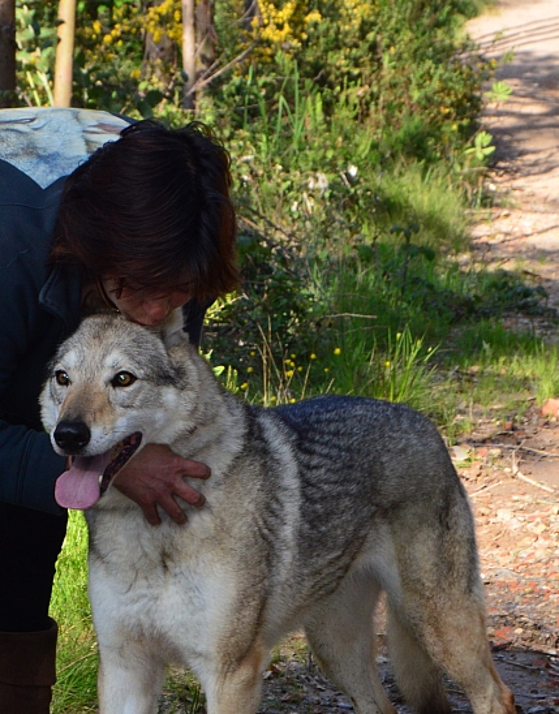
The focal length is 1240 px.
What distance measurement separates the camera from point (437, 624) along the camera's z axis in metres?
3.64

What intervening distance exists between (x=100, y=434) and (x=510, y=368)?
5017 millimetres

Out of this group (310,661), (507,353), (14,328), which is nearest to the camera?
(14,328)

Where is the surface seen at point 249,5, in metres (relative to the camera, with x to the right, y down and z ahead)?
(-0.27, -3.14, 11.16)

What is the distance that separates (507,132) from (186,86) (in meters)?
6.25

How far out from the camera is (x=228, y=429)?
3163mm

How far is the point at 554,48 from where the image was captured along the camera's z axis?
1774cm

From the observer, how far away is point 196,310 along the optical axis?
3173 millimetres

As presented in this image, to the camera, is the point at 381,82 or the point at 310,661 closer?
the point at 310,661

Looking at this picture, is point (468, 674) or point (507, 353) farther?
point (507, 353)

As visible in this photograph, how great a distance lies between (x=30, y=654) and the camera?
3215mm

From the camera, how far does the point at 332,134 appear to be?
34.3 ft

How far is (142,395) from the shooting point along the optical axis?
282 cm

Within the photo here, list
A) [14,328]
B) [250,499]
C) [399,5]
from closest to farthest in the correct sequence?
[14,328] < [250,499] < [399,5]

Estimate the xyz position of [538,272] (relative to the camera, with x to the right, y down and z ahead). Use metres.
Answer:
(1.97, -0.64, 9.63)

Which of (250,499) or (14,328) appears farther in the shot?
(250,499)

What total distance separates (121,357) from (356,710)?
1.58m

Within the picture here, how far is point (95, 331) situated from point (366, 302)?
16.0ft

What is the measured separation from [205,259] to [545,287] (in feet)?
22.9

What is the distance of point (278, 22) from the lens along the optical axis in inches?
430

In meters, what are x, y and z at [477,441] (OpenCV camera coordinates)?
(1.05, 0.45, 6.64)

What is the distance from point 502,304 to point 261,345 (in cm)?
250

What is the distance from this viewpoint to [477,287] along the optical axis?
864cm
